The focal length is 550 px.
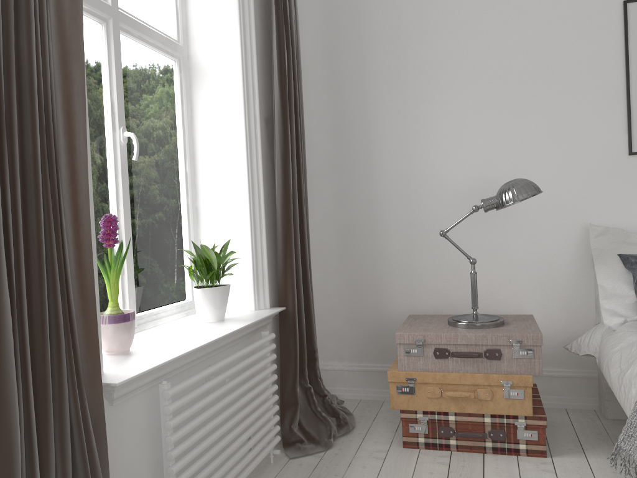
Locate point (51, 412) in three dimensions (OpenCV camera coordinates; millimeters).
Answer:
(-617, 401, 1277)

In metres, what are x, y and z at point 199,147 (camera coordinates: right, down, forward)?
(-0.59, -0.45, 2.73)

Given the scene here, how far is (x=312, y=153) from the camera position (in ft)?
11.3

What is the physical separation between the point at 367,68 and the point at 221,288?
5.55ft

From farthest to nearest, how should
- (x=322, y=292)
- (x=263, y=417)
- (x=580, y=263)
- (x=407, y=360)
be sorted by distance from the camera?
(x=322, y=292)
(x=580, y=263)
(x=407, y=360)
(x=263, y=417)

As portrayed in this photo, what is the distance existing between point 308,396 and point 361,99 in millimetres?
1751

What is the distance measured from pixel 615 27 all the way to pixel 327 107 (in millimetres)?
1620

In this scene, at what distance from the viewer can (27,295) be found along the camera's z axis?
1268mm

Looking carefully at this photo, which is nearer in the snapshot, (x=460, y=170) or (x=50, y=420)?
(x=50, y=420)

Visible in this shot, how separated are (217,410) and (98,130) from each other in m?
1.15

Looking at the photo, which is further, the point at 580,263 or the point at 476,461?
the point at 580,263

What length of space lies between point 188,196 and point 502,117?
70.3 inches

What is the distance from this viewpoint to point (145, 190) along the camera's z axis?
2406 millimetres

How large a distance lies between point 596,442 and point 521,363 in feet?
1.89

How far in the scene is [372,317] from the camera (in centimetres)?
336

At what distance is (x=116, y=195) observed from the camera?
2.18m

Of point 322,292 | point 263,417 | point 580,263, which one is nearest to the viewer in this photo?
point 263,417

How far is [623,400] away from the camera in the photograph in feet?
6.72

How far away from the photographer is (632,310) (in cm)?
251

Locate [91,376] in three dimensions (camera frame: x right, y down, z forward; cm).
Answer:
(-57, 35, 139)

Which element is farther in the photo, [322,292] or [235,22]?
[322,292]

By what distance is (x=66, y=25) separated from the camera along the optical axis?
135cm

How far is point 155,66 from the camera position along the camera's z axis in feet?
8.26
